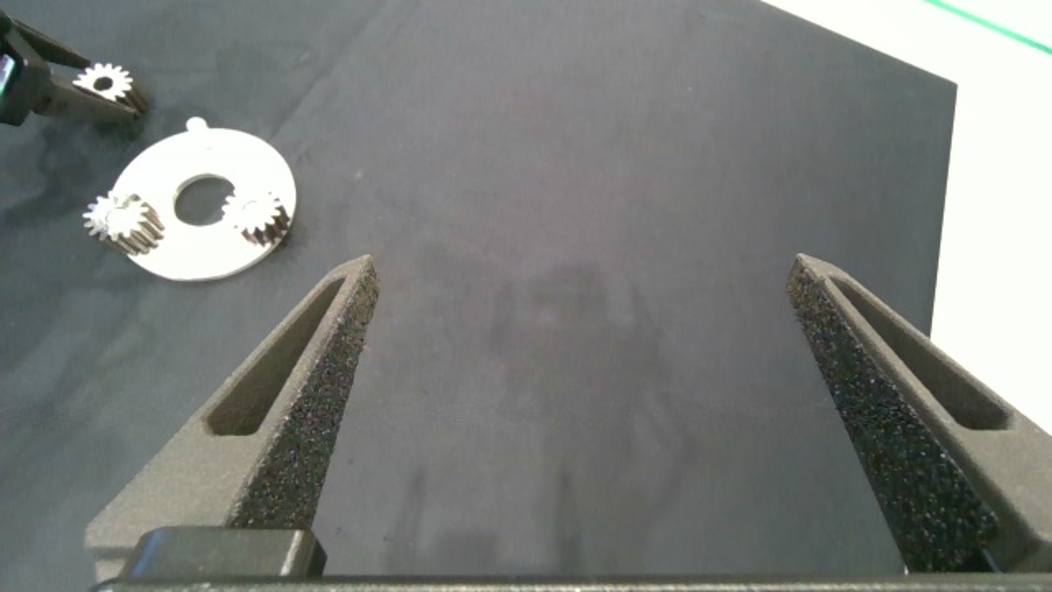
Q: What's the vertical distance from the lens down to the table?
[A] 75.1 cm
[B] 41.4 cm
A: B
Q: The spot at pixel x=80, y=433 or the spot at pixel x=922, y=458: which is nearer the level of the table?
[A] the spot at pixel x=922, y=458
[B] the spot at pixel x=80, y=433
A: B
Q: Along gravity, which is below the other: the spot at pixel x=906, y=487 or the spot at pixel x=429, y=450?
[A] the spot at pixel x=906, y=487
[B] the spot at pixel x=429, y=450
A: B
